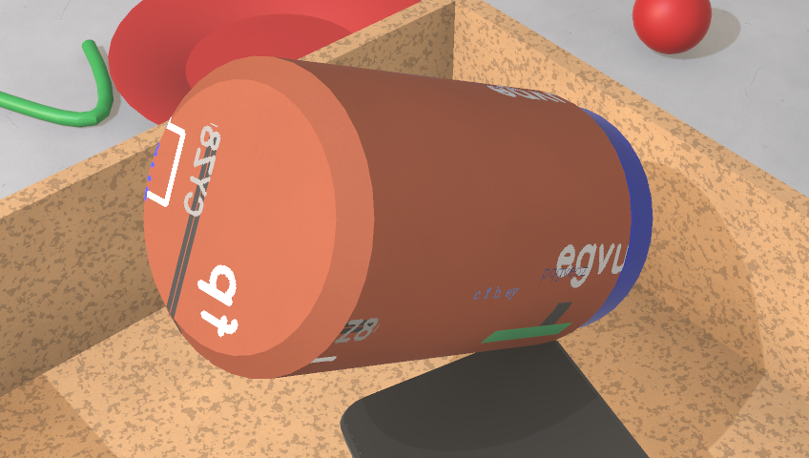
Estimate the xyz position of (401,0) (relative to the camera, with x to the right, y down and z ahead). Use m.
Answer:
(-0.002, -0.105, 0.631)

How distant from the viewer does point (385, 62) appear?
51.1 centimetres

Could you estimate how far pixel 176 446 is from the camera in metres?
0.451

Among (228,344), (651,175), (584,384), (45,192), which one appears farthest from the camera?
(651,175)

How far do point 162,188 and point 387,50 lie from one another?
18.2 cm

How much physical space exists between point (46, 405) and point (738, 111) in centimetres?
31.4

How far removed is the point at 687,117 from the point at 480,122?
0.259 meters

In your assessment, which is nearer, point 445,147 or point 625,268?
point 445,147

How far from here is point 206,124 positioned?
333 mm

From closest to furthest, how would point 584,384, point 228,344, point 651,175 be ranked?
1. point 228,344
2. point 584,384
3. point 651,175

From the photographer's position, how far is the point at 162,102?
1.887ft

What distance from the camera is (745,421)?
1.510 feet

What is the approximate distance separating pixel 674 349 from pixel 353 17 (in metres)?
0.235

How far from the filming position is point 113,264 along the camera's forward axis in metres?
0.470

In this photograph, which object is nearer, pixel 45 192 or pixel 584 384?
pixel 584 384

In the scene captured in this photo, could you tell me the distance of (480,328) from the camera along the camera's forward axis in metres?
0.360

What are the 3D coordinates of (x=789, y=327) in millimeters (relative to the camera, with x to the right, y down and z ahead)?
(128, 33, 457)

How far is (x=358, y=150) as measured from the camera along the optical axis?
12.15 inches

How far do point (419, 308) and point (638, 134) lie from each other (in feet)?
0.555

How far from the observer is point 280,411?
1.517 feet

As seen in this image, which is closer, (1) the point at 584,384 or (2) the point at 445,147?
(2) the point at 445,147

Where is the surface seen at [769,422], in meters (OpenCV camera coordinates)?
(0.122, 0.065, 0.460)

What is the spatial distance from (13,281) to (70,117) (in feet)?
0.491
